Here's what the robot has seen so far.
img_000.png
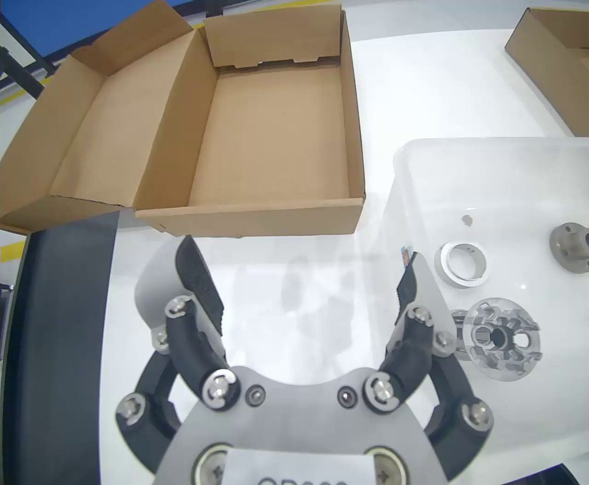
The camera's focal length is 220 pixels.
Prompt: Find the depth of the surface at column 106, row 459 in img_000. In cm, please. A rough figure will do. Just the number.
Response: 19

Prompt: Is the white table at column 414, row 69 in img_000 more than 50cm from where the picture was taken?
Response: Nope.

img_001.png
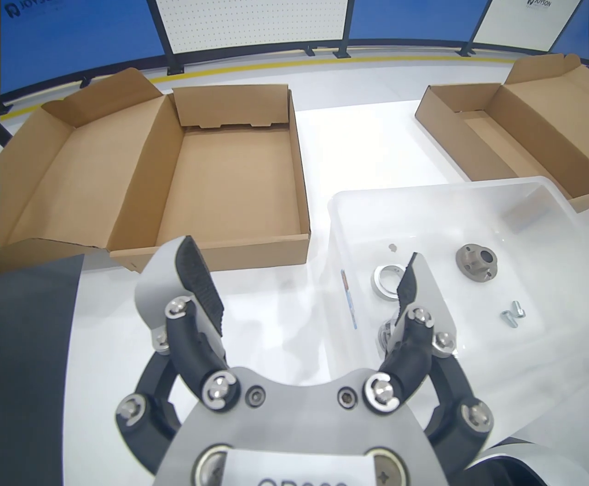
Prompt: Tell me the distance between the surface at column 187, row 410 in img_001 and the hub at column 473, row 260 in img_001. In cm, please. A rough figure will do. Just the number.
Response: 38

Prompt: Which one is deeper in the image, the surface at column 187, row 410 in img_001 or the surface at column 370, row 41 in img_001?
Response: surface at column 370, row 41 in img_001

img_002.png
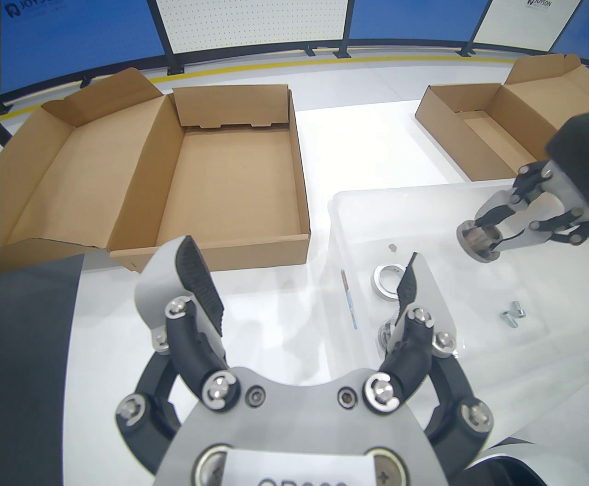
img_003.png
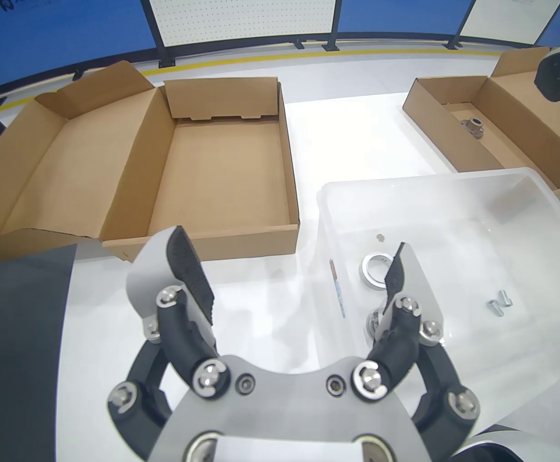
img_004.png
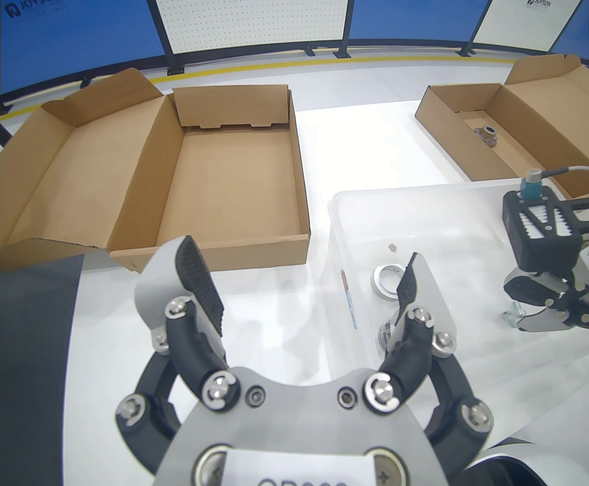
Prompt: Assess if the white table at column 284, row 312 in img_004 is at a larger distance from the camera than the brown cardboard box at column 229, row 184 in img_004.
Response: Nope.

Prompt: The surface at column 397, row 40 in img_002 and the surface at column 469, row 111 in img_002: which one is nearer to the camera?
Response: surface at column 469, row 111 in img_002

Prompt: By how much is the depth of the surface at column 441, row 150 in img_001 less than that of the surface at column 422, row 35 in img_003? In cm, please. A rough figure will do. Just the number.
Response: 126

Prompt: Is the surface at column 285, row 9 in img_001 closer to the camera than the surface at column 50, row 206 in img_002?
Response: Nope.

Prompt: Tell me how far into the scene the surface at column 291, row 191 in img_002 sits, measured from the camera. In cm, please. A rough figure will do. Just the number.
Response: 34

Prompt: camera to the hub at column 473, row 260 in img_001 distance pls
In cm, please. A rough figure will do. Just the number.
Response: 28

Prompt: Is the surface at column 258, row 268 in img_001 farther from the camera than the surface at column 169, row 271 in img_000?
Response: Yep.

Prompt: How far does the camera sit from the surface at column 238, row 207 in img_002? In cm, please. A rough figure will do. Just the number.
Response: 33

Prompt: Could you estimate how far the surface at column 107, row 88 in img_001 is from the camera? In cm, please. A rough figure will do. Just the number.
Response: 34

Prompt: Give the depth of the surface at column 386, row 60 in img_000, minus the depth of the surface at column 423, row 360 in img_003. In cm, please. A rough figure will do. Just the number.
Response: 24

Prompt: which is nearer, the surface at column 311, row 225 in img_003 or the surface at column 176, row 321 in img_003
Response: surface at column 176, row 321 in img_003

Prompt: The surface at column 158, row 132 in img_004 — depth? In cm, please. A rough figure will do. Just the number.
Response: 34

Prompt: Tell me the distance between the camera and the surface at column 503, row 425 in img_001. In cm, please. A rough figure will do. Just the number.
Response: 20

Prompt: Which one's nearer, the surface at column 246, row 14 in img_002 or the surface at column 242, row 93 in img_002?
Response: surface at column 242, row 93 in img_002

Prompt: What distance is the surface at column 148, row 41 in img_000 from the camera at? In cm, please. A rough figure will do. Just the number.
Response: 31

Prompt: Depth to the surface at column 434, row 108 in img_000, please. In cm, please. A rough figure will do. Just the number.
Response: 28

